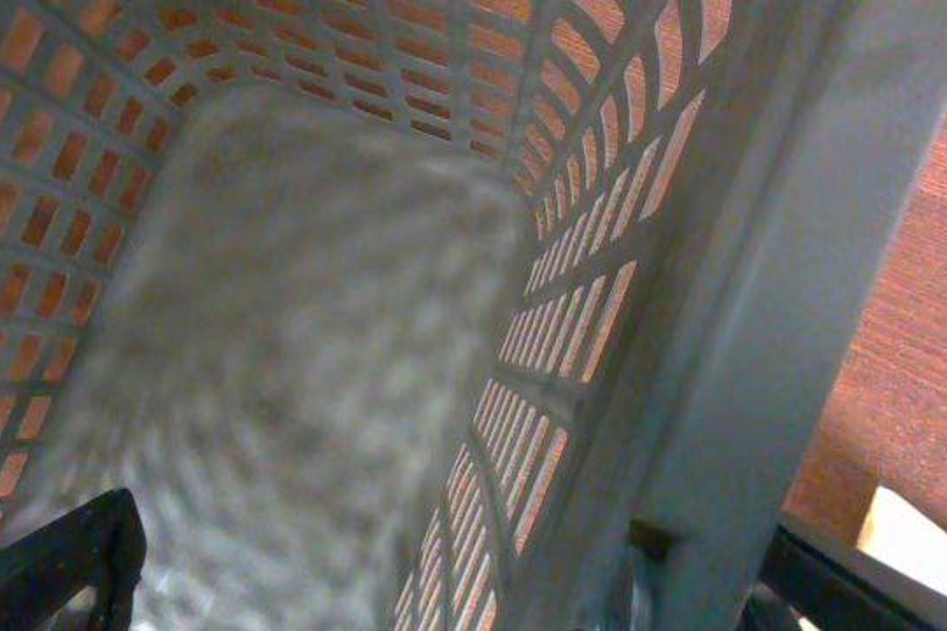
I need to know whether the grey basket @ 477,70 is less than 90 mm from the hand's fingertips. no
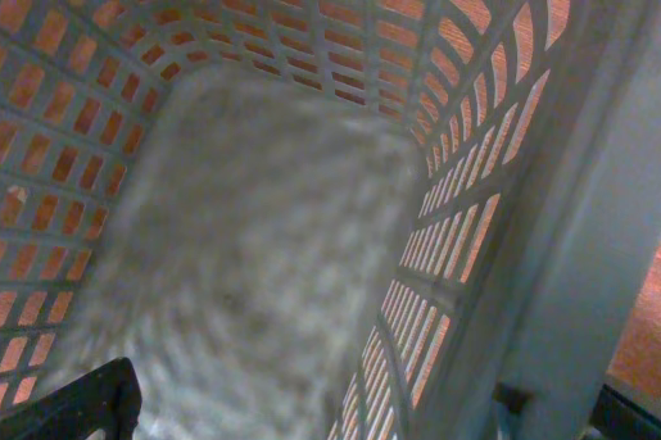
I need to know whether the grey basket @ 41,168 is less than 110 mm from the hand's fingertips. no
